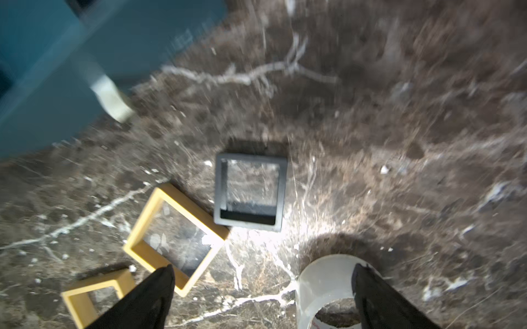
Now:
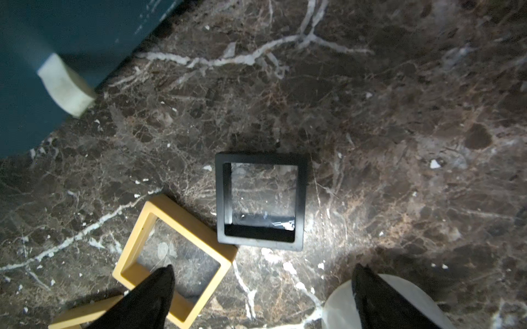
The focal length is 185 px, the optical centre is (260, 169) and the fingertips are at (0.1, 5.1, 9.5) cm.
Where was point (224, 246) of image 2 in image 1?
[219, 228]
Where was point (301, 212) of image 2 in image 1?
[282, 202]
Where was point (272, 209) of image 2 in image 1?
[259, 199]
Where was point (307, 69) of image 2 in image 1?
[291, 89]
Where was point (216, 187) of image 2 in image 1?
[215, 179]
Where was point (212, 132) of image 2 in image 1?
[213, 135]
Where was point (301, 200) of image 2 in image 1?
[282, 192]
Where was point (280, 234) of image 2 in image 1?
[264, 218]
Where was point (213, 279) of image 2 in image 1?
[208, 255]
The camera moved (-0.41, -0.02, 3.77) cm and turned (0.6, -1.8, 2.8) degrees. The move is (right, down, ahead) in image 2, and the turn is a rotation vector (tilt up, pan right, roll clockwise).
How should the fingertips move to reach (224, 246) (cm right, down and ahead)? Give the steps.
Same point in image 1: (219, 228)
Lens distortion: small
Corrected for the turn = (219, 228) rotated by (-0.6, 1.8, -2.8) degrees = (228, 232)
Shift in y = 232 − 246 = -14 px
Pixels from centre = 232 − 169 = 63 px
Depth = (focal length × move down − pixels from centre × move ahead) ÷ shift = (185 × (-0.02) − 63 × 3.77) ÷ (-14) = (-3.7 − 237.51) ÷ (-14) = -241.21 ÷ (-14) = 17.2 cm
Right of the camera ≈ -3.4 cm
Down from the camera ≈ 6.8 cm
From the fingertips = (right, down, depth) − fingertips = (-3.4, 6.8, 17.2) − (0.1, 5.1, 9.5) = (-3.5, 1.7, 7.7) cm
Between the fingers? no
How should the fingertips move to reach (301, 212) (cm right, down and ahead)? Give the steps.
Same point in image 1: (282, 202)
Lens distortion: small, but non-square pixels can throw off triangulation
Estimated depth ≈ 14.1 cm
Right of the camera ≈ 3.1 cm
Down from the camera ≈ 3.1 cm
From the fingertips = (right, down, depth) − fingertips = (3.1, 3.1, 14.1) − (0.1, 5.1, 9.5) = (3.0, -2.0, 4.6) cm
Between the fingers? no
